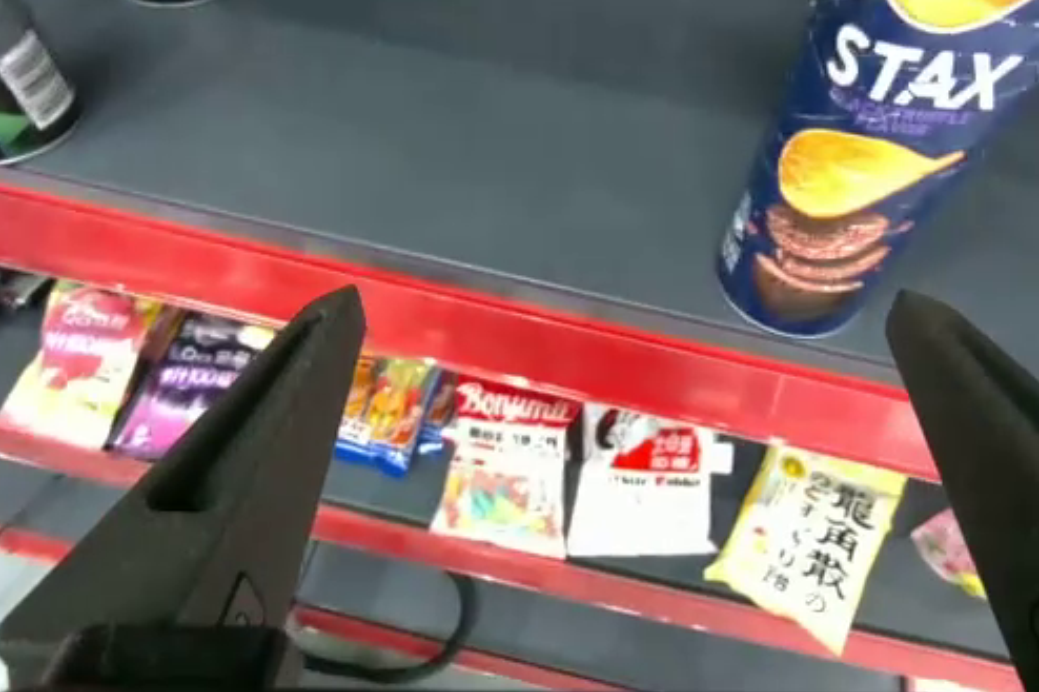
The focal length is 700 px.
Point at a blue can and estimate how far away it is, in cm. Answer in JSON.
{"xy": [909, 125], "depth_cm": 19.2}
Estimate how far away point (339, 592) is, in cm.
97.6
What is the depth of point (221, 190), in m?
0.306
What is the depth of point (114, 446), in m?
0.659
